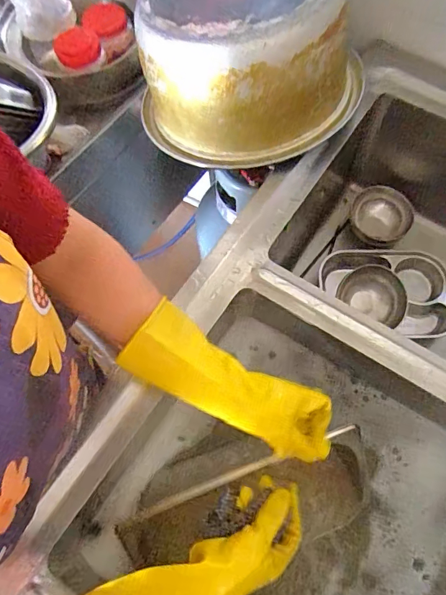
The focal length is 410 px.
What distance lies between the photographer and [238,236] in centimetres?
62.6

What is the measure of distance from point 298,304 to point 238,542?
303 mm

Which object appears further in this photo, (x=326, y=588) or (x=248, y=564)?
(x=326, y=588)

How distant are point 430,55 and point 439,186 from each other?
0.782 ft

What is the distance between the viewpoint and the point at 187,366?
41.5 cm

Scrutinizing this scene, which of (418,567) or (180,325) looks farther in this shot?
(418,567)

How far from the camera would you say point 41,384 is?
32.6 centimetres

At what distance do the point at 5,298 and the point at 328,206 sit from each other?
78.9cm

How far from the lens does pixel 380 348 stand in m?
0.535

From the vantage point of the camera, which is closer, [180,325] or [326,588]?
[180,325]

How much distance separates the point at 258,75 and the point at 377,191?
1.422 feet

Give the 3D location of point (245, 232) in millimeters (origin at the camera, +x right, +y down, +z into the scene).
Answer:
(36, -97, 627)

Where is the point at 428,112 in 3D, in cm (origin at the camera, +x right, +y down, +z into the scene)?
(35.9, -31.8, 71.1)

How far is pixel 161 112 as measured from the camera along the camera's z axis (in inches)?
27.24

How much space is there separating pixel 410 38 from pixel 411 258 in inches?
15.85

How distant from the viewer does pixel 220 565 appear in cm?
40.3

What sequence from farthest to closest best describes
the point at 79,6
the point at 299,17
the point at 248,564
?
the point at 79,6 → the point at 299,17 → the point at 248,564

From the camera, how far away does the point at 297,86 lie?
601mm

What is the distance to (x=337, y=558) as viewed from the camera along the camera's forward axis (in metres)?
0.543

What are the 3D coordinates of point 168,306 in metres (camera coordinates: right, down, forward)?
(-0.057, 0.011, 0.441)

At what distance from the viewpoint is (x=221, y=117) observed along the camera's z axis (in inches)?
24.16

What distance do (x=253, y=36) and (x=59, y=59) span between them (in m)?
0.499

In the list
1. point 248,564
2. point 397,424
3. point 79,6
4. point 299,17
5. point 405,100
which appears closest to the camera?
point 248,564
